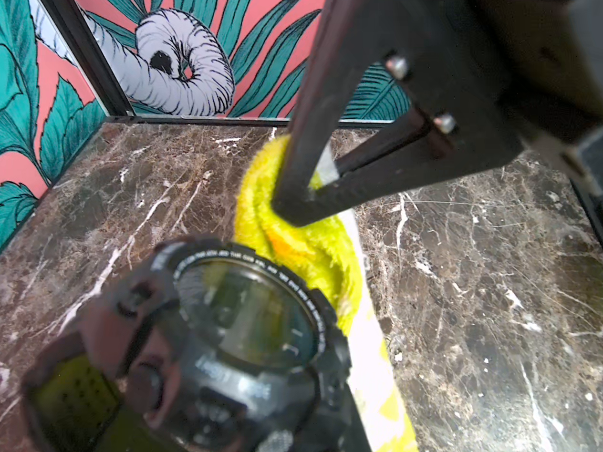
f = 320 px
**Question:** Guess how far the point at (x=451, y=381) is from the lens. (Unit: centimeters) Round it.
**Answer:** About 28 cm.

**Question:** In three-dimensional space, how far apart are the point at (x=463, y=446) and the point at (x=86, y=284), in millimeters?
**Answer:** Around 411 mm.

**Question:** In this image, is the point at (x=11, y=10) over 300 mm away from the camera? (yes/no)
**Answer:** yes

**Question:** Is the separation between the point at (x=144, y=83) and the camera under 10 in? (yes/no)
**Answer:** no

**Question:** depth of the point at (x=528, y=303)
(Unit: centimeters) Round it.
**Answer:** It's roughly 31 cm from the lens.

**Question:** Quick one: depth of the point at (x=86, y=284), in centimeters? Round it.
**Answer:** That's 39 cm.

